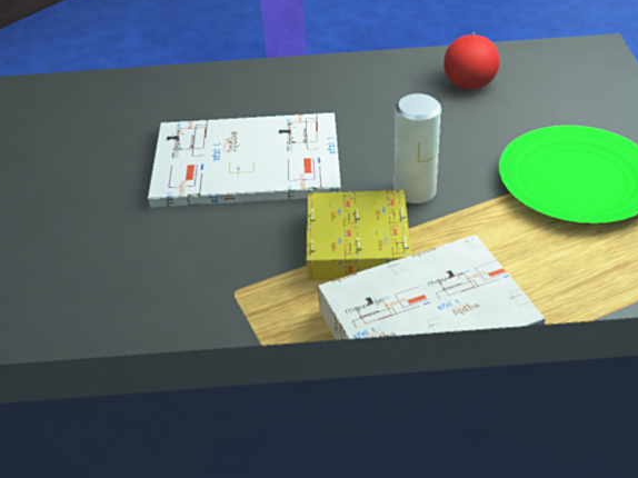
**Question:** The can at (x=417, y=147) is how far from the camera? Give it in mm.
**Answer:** Roughly 1041 mm from the viewpoint.

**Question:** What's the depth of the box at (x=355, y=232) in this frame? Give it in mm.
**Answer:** 1020 mm, roughly.

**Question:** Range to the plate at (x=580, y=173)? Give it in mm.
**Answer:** Approximately 1128 mm.

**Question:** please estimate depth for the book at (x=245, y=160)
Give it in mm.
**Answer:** Close to 1163 mm.

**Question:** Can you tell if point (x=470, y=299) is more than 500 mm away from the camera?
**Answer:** yes

